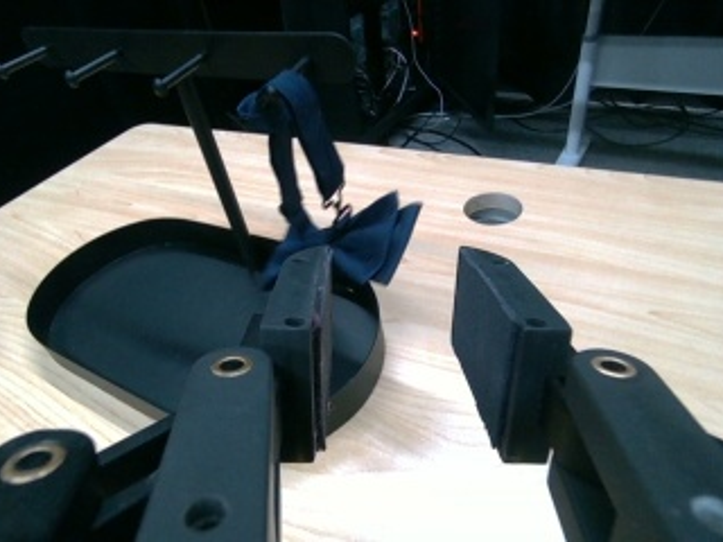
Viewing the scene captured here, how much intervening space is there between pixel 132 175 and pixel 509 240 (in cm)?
45.2

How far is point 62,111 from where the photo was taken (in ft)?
3.612

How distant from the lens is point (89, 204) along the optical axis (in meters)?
0.550

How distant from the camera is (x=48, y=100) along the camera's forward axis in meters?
1.068

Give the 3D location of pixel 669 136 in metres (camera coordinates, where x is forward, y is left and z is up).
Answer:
(1.682, -1.053, 0.459)

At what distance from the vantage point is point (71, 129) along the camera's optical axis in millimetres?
1128

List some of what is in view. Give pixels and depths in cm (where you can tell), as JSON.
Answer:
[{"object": "bow tie", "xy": [351, 238]}, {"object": "tray", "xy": [89, 296], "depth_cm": 41.5}]

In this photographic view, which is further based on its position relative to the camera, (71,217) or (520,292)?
(71,217)

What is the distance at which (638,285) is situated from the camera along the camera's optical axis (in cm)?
34.0

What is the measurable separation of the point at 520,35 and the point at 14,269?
1.889 metres

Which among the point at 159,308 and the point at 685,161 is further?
the point at 685,161

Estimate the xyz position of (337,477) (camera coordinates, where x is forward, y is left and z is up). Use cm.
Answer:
(26.6, 1.3, -11.2)

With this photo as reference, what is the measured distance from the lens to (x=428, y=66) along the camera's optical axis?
1920 millimetres

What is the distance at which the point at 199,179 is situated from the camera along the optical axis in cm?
55.7

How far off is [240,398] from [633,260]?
365mm

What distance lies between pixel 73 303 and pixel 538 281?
0.377 m

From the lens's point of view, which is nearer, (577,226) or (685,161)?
(577,226)

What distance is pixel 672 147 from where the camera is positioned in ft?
5.334
